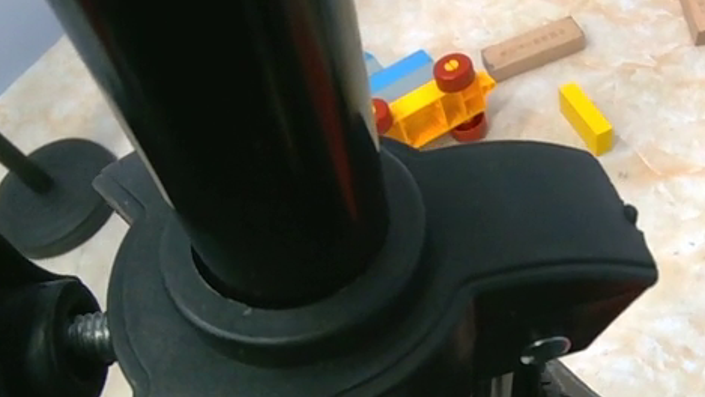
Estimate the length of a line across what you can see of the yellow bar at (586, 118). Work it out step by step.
Actual span ≈ 5.5 cm
Edges: (563, 86), (609, 149)
Span in pixels = sqrt((609 - 563)^2 + (149 - 86)^2) = 78 px
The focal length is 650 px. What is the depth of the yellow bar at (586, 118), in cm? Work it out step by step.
Distance = focal length * actual span / span in pixels = 650 * 5.5 / 78 = 45.8 cm
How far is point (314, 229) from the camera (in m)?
0.071
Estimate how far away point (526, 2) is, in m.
0.535
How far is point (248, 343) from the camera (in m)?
0.075
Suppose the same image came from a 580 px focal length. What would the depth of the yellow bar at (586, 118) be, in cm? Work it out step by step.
Distance = focal length * actual span / span in pixels = 580 * 5.5 / 78 = 40.9 cm
